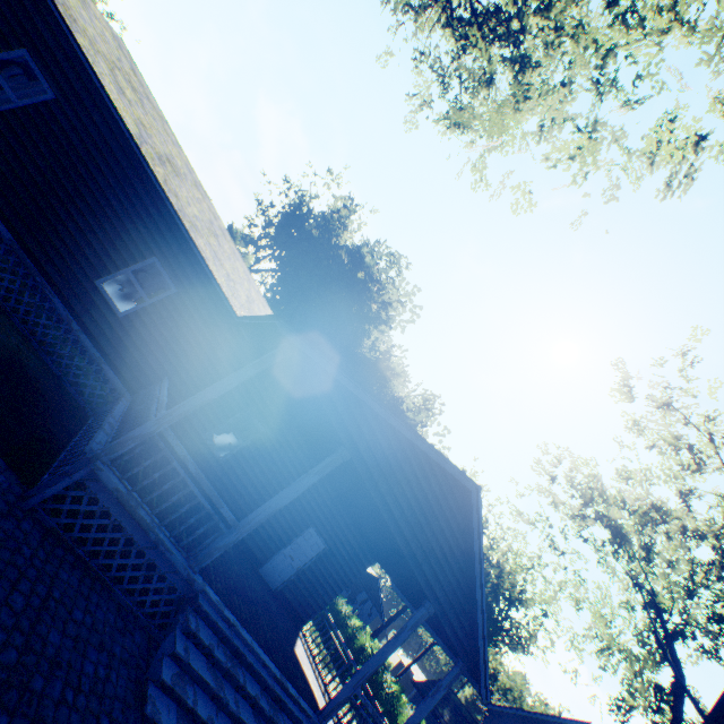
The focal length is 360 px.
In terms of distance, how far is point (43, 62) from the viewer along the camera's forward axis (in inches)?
332

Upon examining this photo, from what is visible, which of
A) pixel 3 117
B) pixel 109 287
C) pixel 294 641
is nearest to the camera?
pixel 3 117

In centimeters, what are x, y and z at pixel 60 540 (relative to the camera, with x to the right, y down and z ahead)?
(-454, 269, 546)

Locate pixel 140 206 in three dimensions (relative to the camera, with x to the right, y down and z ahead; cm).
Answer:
(-585, -411, 957)

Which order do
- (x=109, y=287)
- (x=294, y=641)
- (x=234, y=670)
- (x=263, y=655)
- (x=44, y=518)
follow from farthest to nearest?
(x=109, y=287)
(x=294, y=641)
(x=263, y=655)
(x=234, y=670)
(x=44, y=518)

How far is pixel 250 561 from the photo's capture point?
39.0 ft

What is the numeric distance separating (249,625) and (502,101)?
595 inches

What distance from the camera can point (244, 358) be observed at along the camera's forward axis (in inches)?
441

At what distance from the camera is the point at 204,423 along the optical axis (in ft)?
35.6

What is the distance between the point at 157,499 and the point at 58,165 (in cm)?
829

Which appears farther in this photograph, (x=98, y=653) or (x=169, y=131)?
(x=169, y=131)

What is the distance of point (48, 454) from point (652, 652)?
24.4 m

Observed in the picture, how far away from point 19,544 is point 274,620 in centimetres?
749

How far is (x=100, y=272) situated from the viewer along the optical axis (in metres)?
9.32

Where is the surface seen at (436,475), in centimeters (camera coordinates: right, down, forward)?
(178, 272, 867)

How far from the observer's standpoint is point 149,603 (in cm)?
615

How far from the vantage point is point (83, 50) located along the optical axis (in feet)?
25.3

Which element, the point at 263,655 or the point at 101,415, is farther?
the point at 101,415

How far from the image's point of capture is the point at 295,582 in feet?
42.0

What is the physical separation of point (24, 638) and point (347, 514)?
10412 mm

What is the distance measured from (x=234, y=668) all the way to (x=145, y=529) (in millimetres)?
2940

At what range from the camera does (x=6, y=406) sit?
247 inches
